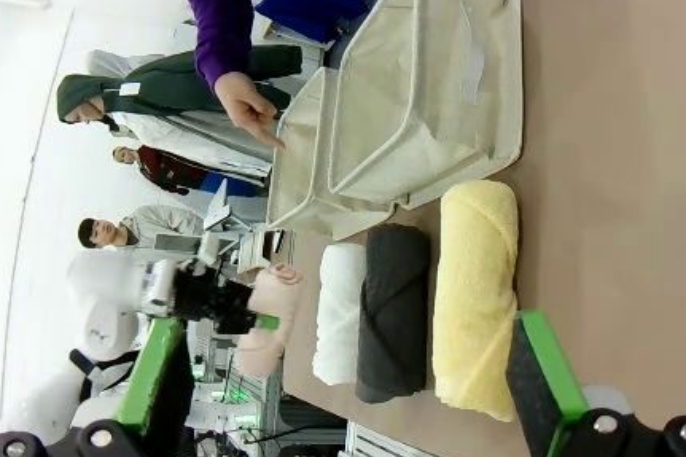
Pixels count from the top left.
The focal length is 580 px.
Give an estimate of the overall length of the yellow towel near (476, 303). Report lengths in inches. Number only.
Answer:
8.4
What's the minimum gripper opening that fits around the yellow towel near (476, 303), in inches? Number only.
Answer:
3.1
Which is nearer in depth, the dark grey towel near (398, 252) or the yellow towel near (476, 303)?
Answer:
yellow towel
